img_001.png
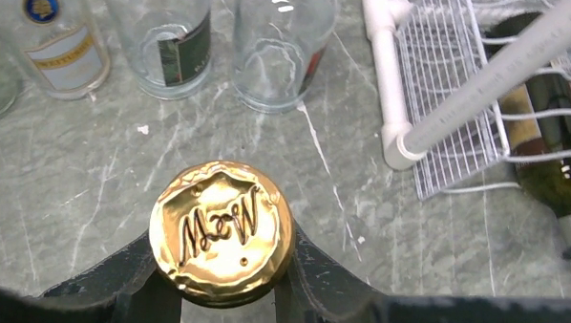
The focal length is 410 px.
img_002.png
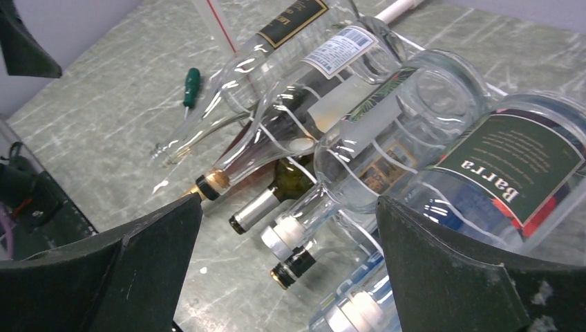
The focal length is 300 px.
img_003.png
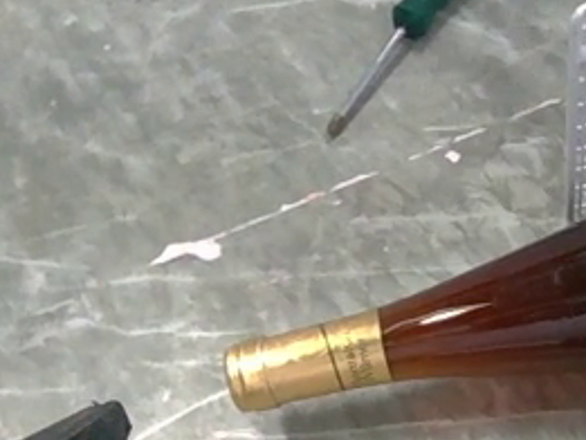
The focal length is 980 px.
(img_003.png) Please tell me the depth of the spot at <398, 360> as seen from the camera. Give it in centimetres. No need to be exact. That's 37 centimetres.
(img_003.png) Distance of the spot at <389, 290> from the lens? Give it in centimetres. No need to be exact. The depth is 44 centimetres.
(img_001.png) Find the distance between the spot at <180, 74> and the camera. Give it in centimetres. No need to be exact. Its depth is about 41 centimetres.
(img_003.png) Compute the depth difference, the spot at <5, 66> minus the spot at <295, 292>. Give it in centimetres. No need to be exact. 12 centimetres, approximately.
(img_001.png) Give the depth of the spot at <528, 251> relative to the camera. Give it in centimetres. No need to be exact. Maybe 46 centimetres.
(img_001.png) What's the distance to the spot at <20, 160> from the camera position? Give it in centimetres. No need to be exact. The depth is 41 centimetres.
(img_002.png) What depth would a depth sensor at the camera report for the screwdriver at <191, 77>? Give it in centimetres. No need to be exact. Depth: 59 centimetres.
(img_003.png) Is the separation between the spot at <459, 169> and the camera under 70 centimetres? Yes
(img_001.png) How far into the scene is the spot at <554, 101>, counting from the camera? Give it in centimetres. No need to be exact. It's about 43 centimetres away.
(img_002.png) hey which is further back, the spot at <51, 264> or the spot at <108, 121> I'd go with the spot at <108, 121>.
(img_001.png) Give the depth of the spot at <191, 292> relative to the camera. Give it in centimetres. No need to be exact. I'd say 10 centimetres.
